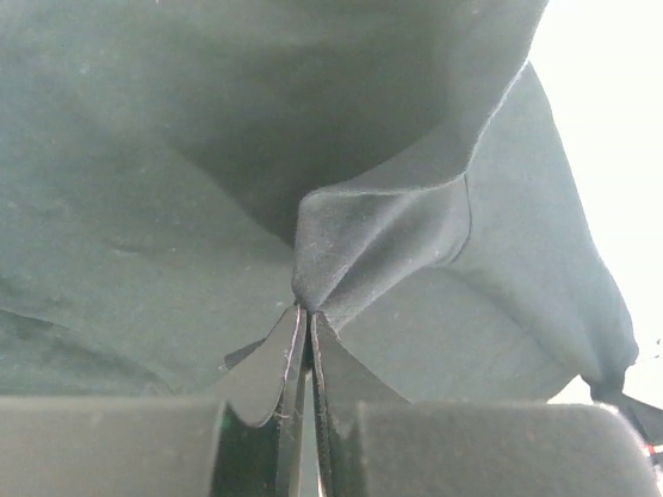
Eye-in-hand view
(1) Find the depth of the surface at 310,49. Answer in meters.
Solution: 0.233
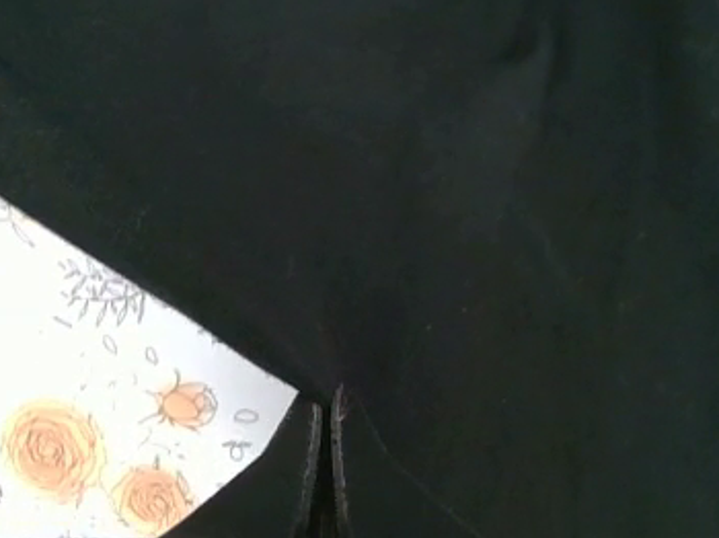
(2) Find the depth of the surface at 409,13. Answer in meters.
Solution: 0.253
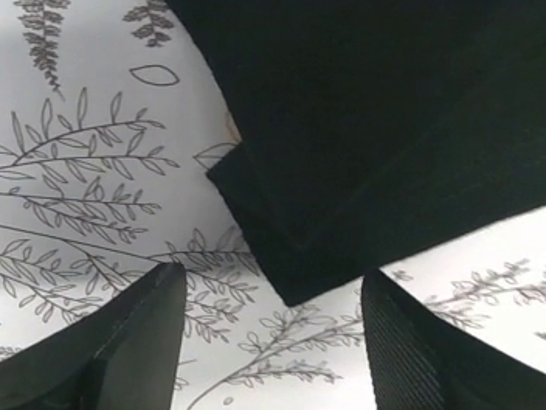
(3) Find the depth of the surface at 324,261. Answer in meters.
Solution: 0.151
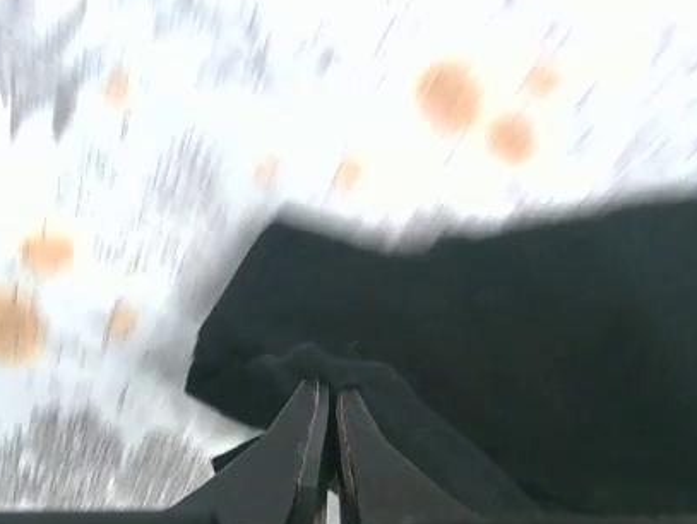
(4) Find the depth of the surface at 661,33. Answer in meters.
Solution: 0.387
